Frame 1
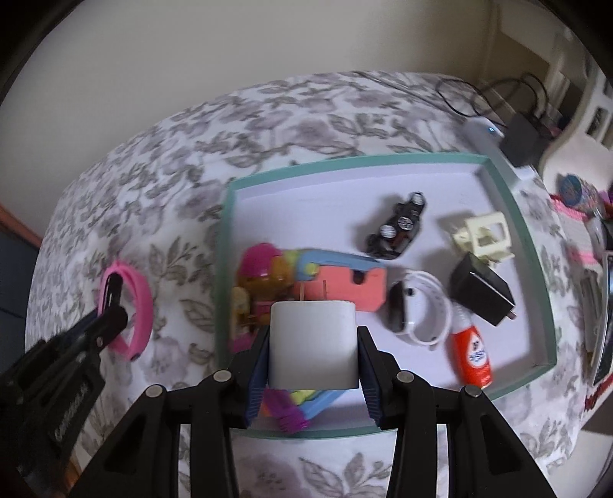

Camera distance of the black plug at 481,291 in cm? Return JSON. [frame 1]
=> {"estimate_cm": 13.8}
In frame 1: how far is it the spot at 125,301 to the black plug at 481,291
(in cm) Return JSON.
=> {"estimate_cm": 37.4}
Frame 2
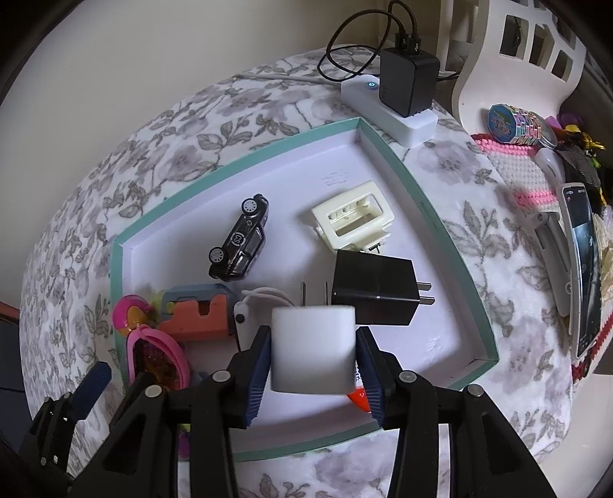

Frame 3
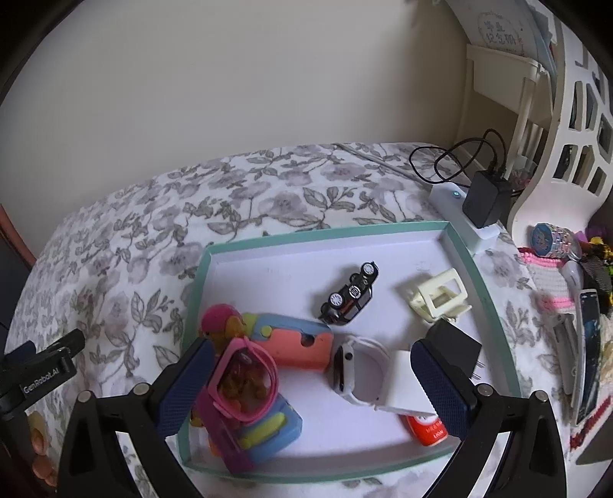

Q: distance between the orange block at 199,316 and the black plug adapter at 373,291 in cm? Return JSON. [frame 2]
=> {"estimate_cm": 12.4}
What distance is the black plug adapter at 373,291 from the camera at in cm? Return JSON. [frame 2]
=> {"estimate_cm": 13.2}
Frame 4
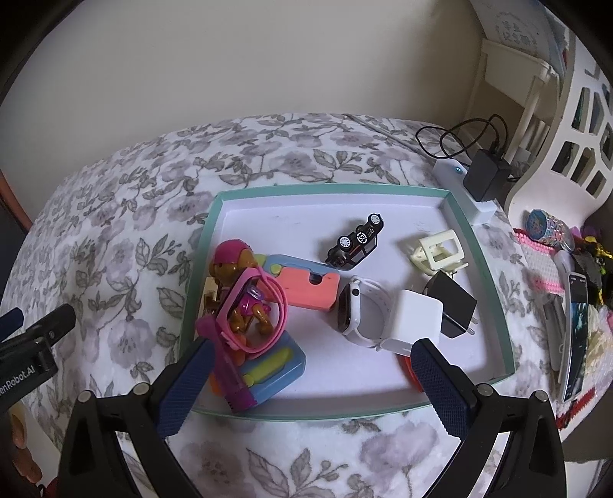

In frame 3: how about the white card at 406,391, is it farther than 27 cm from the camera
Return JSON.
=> {"estimate": false}
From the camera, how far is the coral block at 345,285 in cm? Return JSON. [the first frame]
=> {"estimate_cm": 17.4}
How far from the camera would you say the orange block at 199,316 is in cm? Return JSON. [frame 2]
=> {"estimate_cm": 15.9}
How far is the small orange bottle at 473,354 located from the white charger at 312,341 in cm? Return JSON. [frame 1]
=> {"estimate_cm": 13.3}
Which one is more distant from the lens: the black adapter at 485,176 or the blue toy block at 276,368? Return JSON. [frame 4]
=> {"estimate": "black adapter"}
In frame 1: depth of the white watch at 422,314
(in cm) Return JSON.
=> {"estimate_cm": 17.7}
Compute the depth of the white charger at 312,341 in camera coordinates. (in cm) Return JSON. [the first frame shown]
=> {"estimate_cm": 10.1}
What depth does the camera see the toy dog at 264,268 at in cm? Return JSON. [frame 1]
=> {"estimate_cm": 15.7}
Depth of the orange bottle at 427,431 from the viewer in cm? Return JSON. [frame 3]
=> {"estimate_cm": 13.2}
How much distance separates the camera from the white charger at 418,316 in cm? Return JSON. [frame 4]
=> {"estimate_cm": 15.5}
